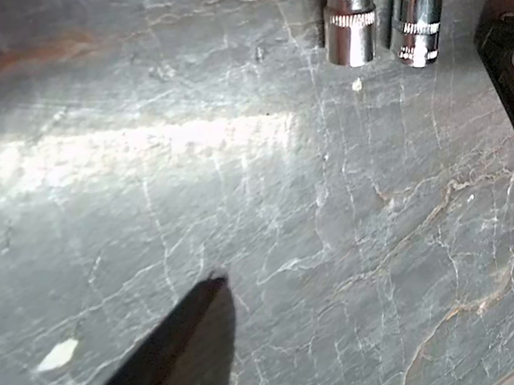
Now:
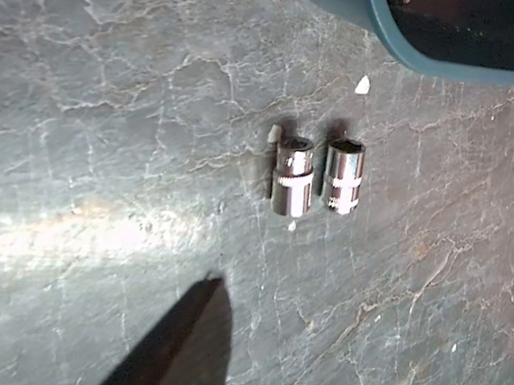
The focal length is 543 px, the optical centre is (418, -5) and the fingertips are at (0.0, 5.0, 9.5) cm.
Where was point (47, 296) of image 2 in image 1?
[34, 153]
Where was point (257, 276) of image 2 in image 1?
[318, 144]
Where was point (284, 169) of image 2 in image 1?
[338, 5]
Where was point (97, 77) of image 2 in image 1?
out of view
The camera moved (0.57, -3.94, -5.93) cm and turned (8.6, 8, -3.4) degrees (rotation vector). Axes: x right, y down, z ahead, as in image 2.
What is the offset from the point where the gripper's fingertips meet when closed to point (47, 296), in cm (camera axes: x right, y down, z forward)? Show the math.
In image 1: (34, 153)
Lens distortion: small
With the camera's turn undone = (34, 153) rotated by (-8.6, -8, 3.4) degrees = (-136, 243)
Parallax in x = -136 - 47 = -183 px
Pixels from centre = -136 - 418 = -554 px
Depth = (focal length * move right - pixels from centre * move ahead) / parallax = (543 * 0.57 - (-554) * (-5.93)) / (-183) = (309.51 - 3285.22) / (-183) = -2975.71 / (-183) = 16.3 cm
Right of the camera ≈ -11.2 cm
Down from the camera ≈ 8.5 cm
Offset = (right, down, depth) - fingertips = (-11.2, 8.5, 16.3) - (0.0, 5.0, 9.5) = (-11.2, 3.5, 6.8) cm
Is that point where the fingertips would close? no
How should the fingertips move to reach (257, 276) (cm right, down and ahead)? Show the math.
In image 1: (318, 144)
Lens distortion: small, but non-square pixels can throw off triangulation
Estimated depth ≈ 22.3 cm
Right of the camera ≈ -6.6 cm
Down from the camera ≈ 10.8 cm
Offset = (right, down, depth) - fingertips = (-6.6, 10.8, 22.3) - (0.0, 5.0, 9.5) = (-6.6, 5.8, 12.8) cm
Is that point where the fingertips would close? no
